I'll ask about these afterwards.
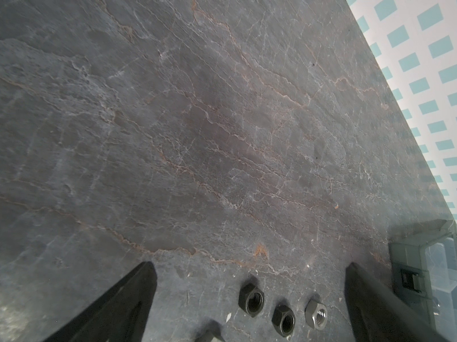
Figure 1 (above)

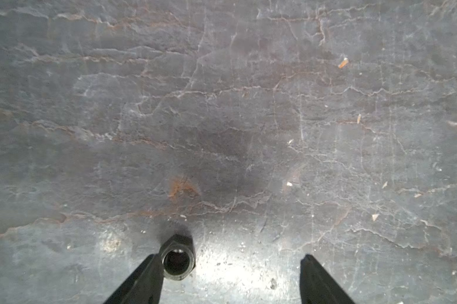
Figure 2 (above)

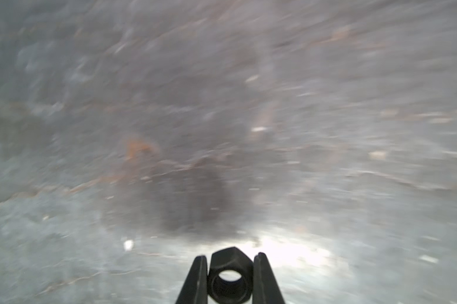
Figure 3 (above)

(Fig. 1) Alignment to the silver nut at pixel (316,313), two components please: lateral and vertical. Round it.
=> Right: 8 centimeters, down: 14 centimeters.
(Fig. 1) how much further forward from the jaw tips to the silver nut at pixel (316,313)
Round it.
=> About 6 centimeters.
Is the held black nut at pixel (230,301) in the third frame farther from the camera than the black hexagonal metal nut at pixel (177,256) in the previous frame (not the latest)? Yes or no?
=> No.
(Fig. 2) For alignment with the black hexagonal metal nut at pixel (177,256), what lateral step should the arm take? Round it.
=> Left: 3 centimeters.
